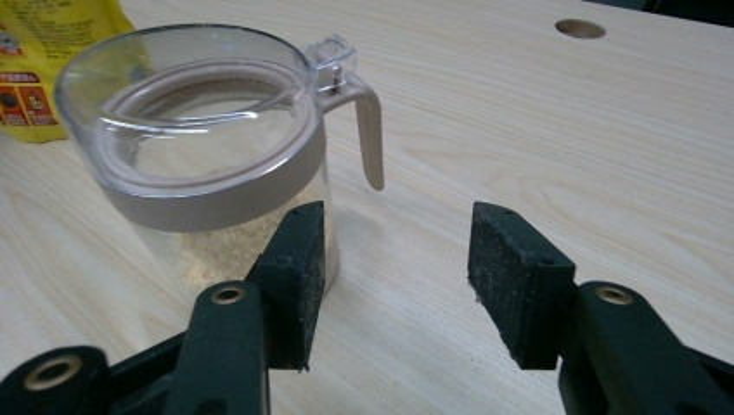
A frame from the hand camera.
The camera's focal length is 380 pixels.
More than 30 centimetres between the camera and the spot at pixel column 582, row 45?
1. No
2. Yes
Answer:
2
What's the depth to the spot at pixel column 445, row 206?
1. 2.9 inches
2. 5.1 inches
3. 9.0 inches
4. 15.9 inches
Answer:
3
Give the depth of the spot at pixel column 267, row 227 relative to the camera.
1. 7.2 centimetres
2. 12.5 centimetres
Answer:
2
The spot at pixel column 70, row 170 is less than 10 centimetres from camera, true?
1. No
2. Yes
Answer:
1
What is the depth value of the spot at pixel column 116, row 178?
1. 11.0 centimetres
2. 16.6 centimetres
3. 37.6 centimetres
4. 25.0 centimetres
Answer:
1
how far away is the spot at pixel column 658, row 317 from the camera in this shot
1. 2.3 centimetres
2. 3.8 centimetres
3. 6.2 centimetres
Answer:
3
